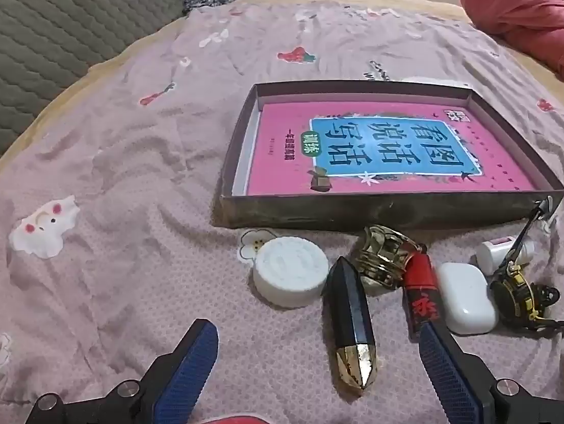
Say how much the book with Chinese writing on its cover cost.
I can't tell from the photo what the book cost.
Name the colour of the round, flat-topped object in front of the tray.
White.
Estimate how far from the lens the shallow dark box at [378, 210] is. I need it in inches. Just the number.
9.0
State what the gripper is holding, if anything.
Nothing; it looks empty.
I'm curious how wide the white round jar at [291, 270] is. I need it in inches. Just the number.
1.9
